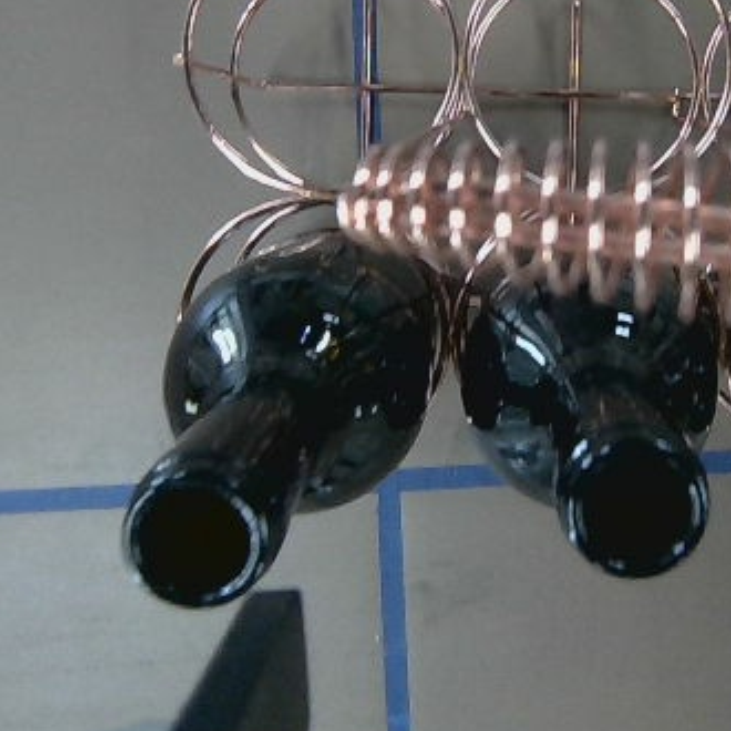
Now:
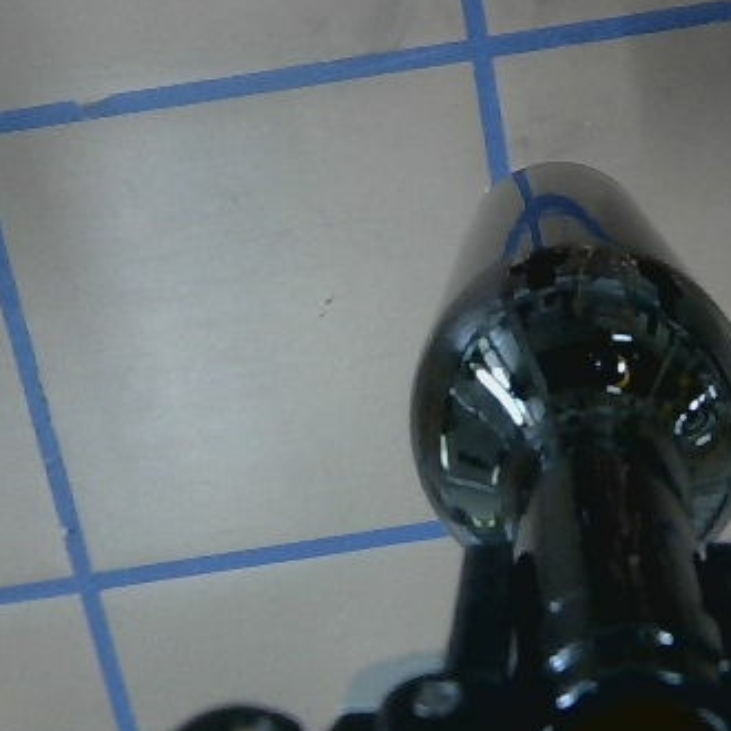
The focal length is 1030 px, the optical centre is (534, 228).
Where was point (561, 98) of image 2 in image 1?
[470, 542]
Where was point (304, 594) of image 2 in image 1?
out of view
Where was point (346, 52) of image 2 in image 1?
hidden
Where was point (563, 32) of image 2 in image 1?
[480, 472]
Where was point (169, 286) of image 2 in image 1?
[7, 710]
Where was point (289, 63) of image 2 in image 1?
hidden
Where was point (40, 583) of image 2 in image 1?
out of view
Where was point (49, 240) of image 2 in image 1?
out of view
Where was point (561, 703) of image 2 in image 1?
on the gripper
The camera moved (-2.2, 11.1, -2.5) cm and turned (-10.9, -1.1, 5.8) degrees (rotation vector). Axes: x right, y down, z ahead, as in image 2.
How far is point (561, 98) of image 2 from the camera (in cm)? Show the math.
In image 1: (470, 542)
Lens distortion: small
Without the rotation = (470, 542) rotated by (10.9, 1.1, -5.8) degrees = (513, 341)
Shift in y = 341 - 98 = 243 px
Pixels from centre = 341 - 228 = 113 px
Depth = (focal length × move down - pixels from centre × move ahead) / shift = (1030 × 11.1 - 113 × (-2.5)) / 243 = (11433 - (-282.5)) / 243 = 11715.5 / 243 = 48.2 cm
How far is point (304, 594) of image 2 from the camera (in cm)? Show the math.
In image 1: out of view, so can't triangulate
Depth ≈ 53.2 cm
